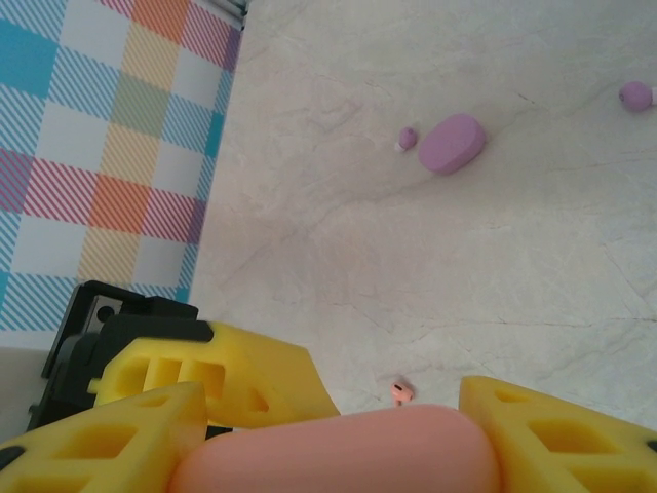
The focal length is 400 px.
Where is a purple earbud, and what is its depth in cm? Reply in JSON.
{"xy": [638, 97], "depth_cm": 27.6}
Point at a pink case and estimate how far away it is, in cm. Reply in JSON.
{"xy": [455, 143], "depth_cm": 35.8}
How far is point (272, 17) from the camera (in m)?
0.66
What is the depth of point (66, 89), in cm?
61.4
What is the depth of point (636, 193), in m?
0.28
